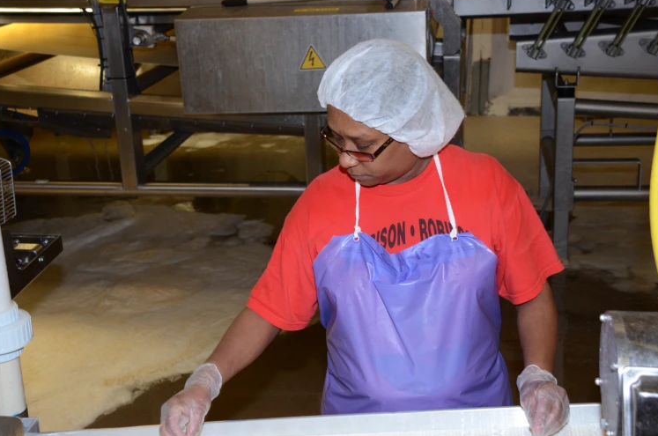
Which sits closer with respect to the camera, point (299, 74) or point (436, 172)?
point (436, 172)

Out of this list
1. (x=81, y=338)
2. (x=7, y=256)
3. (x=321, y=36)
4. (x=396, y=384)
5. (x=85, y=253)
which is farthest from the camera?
(x=85, y=253)

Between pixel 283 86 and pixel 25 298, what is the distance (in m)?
1.48

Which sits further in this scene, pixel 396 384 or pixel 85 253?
pixel 85 253

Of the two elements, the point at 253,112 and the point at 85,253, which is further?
the point at 85,253

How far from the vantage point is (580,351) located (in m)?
2.59

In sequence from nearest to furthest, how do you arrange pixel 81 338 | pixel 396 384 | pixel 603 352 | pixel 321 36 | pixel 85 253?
pixel 603 352 → pixel 396 384 → pixel 321 36 → pixel 81 338 → pixel 85 253

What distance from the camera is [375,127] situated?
120 centimetres

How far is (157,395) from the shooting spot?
2.40 meters

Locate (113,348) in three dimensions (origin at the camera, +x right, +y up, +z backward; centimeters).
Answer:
(-79, -47, -267)

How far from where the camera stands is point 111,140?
17.5ft

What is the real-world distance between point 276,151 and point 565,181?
2.44 m

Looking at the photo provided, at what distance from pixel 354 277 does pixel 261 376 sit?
1.42 m

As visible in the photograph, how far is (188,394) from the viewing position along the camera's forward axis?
1.11 metres

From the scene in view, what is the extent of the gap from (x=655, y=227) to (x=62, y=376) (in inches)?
88.2

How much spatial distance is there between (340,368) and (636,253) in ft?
7.95

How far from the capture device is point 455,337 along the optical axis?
1205mm

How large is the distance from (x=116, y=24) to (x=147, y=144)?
8.06 feet

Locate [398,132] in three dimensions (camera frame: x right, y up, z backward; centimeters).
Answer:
(11, 14, -120)

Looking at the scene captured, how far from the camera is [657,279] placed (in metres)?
3.04

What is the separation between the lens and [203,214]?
3.93 m

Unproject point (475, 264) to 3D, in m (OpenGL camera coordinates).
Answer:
(0.24, -0.08, -1.21)

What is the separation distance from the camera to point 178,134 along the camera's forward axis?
11.3 feet
